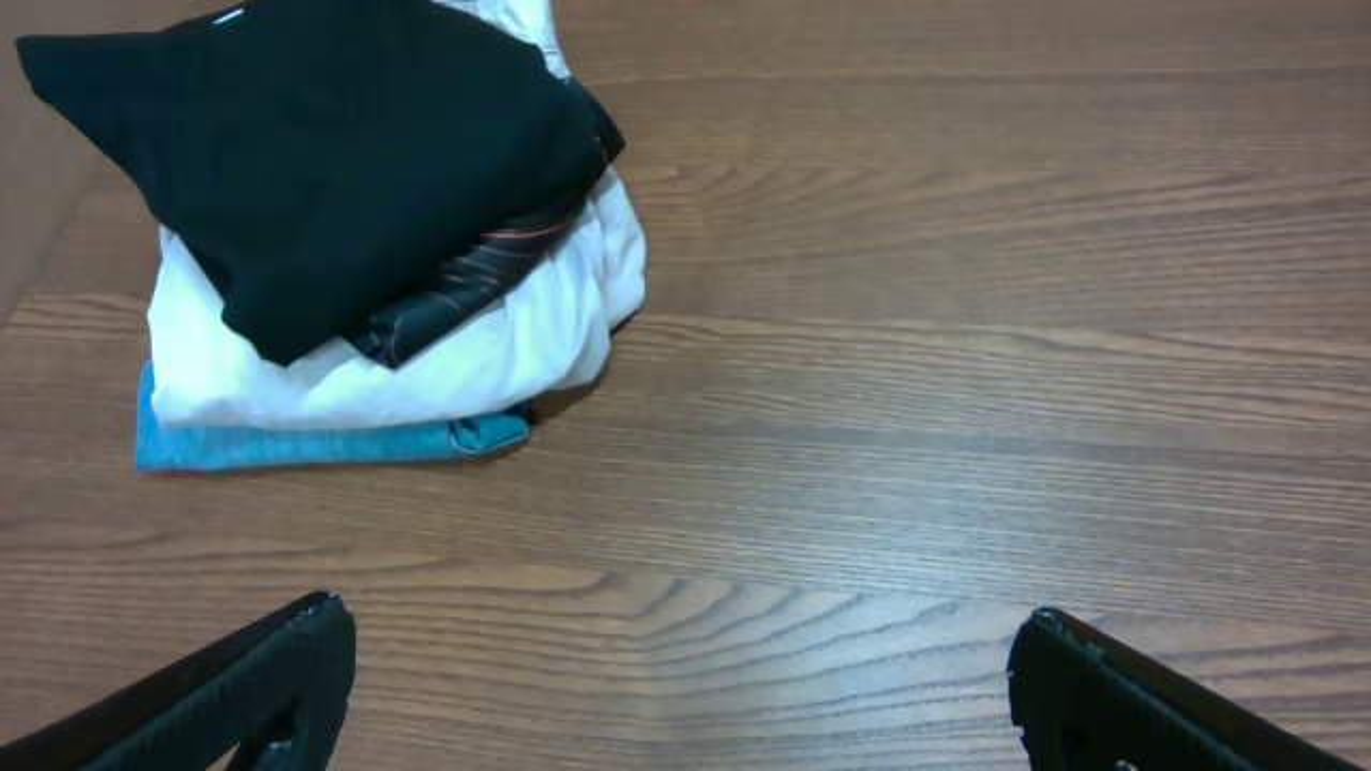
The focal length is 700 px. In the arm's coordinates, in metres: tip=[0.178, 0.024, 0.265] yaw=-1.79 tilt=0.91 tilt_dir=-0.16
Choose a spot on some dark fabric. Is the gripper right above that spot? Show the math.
Dark fabric: at (335, 131)
Where the gripper would land: (727, 697)
Offset right in the image: about -0.190 m
Offset up in the image: about 0.256 m
Image right, in the arm's axes = (cos(yaw), sin(yaw)) = (cos(-1.79), sin(-1.79)) = (-0.217, -0.976)
Image up, in the arm's axes = (-sin(yaw), cos(yaw)) = (0.976, -0.217)
Move = offset right * image right + offset up * image up = -0.190 * (-0.217, -0.976) + 0.256 * (0.976, -0.217) = (0.291, 0.130) m
Target = tip + move = (0.178, 0.024) + (0.291, 0.130) = (0.469, 0.154) m
Length of the move = sqrt(0.291^2 + 0.130^2) = 0.319 m
Lined up (within 0.02 m)? 0.319 >= 0.02, so no
